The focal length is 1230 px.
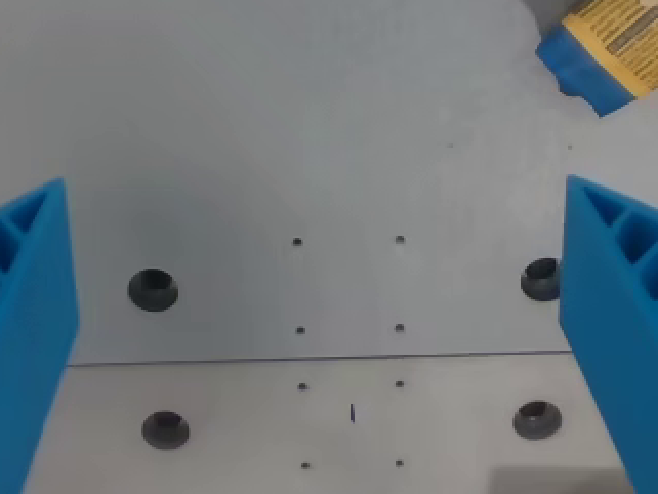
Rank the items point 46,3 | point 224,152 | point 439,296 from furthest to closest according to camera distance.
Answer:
point 439,296
point 224,152
point 46,3

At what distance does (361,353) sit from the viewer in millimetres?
459

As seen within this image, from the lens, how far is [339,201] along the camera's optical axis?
430 millimetres

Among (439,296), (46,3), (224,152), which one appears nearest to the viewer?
(46,3)

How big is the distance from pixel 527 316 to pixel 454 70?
0.100 m

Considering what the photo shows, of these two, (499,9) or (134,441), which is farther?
(134,441)

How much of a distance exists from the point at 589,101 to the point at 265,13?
107 millimetres

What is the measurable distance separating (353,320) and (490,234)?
59 millimetres

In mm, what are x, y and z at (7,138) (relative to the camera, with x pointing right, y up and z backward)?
(-108, 37, -415)

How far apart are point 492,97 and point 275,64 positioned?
7.4 centimetres

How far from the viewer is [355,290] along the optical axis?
1.465 ft

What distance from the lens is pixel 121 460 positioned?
47.8cm

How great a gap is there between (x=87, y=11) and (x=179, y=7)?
1.17 inches

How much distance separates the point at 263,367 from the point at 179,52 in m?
0.125

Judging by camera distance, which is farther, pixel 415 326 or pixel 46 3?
pixel 415 326

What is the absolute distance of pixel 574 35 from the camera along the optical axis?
0.378 m

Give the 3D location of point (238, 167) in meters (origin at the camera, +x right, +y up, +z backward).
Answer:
(-0.031, 0.027, -0.423)

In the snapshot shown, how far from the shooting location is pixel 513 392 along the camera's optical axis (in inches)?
18.42

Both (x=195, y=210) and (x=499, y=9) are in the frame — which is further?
(x=195, y=210)

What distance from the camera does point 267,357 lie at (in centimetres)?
45.9

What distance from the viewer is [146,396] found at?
1.525ft

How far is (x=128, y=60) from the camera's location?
0.404 meters

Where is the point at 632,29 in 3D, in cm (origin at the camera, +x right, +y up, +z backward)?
(9.1, 6.6, -37.4)
